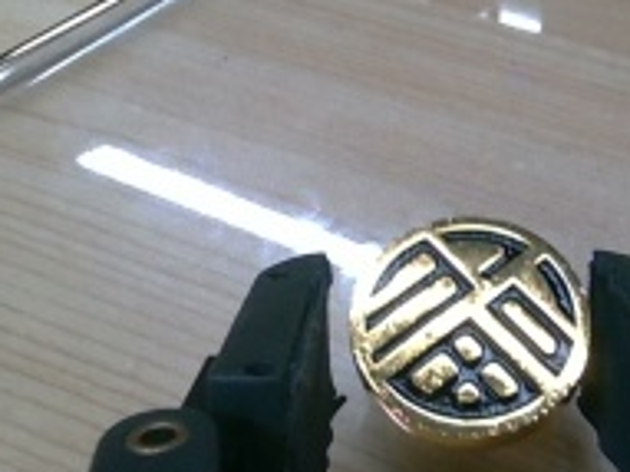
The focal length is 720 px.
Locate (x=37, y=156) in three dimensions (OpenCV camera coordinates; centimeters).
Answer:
(-6.0, -1.7, 16.5)

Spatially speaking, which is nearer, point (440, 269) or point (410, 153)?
point (440, 269)

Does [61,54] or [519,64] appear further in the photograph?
[61,54]

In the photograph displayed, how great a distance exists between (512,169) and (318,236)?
4.1 cm

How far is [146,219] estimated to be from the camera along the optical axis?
151mm

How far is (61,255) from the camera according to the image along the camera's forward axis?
151 millimetres

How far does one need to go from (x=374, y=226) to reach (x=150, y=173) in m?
0.050

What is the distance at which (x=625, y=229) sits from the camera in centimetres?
13.0

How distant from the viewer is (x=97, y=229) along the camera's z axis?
15.2 cm

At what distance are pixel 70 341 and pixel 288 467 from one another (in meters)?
0.082

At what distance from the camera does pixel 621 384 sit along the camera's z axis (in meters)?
0.080

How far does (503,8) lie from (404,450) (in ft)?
0.340

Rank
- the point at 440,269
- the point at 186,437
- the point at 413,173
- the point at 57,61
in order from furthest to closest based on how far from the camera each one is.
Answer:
the point at 57,61 > the point at 413,173 > the point at 440,269 > the point at 186,437

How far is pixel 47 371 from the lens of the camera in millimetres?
138

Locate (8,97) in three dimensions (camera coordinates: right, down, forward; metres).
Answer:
(-0.070, -0.032, 0.176)

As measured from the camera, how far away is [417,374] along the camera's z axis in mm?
85

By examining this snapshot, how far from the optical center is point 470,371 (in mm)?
84

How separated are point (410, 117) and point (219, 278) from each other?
52 mm

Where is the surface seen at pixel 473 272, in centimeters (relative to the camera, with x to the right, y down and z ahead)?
(2.0, 0.5, 9.0)

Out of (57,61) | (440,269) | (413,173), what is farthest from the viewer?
(57,61)

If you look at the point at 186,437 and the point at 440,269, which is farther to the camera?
the point at 440,269

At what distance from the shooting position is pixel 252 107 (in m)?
0.162

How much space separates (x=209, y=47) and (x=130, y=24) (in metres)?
0.023
